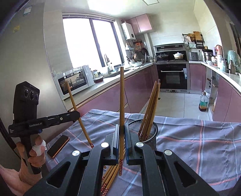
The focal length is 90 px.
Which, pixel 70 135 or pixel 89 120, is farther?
pixel 89 120

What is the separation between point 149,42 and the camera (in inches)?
86.85

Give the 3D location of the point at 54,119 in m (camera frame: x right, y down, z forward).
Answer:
(-0.118, 0.027, 0.131)

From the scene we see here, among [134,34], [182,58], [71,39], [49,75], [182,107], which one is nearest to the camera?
[49,75]

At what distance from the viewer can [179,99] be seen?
5.811 ft

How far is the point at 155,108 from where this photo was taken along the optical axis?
23.5 centimetres

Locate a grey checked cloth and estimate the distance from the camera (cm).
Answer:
(195, 142), 20.6 cm

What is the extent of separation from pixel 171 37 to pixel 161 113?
2157 millimetres

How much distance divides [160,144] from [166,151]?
242 millimetres

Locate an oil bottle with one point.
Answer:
(203, 102)

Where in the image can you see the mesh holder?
(151, 130)

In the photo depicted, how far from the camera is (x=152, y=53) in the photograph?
2.346 meters

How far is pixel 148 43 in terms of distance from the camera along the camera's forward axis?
7.331 feet

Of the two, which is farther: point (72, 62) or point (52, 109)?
point (72, 62)

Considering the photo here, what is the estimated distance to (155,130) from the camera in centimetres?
21.3

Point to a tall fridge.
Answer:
(30, 60)

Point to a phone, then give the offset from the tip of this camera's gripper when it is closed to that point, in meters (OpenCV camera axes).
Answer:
(58,145), offset (-0.317, 0.171, 0.222)

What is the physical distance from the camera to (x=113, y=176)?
0.673 ft

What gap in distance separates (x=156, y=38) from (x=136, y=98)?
6.843 ft

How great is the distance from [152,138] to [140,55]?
9.062 feet

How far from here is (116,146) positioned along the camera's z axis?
0.254ft

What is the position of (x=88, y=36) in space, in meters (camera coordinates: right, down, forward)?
(-0.635, -1.322, 1.384)
